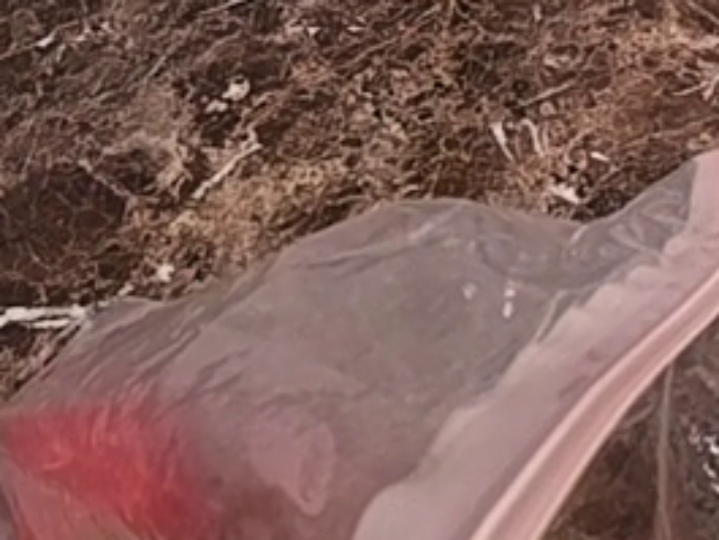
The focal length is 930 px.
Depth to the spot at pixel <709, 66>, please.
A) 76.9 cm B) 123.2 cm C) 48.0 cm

C)

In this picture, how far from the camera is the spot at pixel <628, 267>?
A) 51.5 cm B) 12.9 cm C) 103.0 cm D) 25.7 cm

B)

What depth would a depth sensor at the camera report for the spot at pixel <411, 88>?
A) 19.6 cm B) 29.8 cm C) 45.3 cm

C)

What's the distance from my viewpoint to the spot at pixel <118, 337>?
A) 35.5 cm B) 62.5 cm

A)

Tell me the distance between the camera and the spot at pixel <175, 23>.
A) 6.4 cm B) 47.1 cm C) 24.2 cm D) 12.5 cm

B)

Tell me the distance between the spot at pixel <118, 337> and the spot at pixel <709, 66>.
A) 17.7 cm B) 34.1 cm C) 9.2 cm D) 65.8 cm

B)

